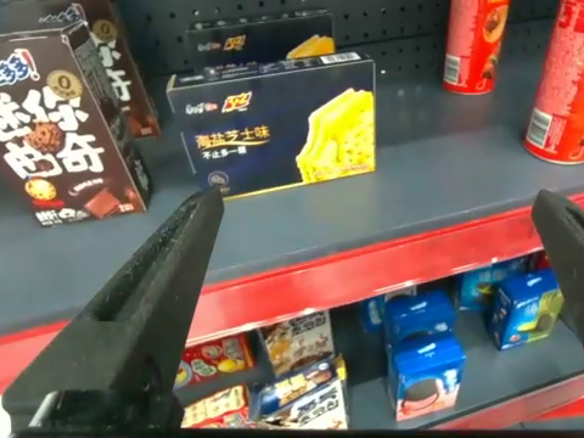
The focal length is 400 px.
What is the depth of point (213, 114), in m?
0.32
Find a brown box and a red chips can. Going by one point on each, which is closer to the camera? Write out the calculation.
Brown box: pixel (43, 117), depth ≈ 29.6 cm
Red chips can: pixel (470, 41), depth ≈ 48.2 cm
Comparison: 29.6 < 48.2
Closer: brown box
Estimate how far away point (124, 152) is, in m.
0.33
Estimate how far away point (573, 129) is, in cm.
36.8
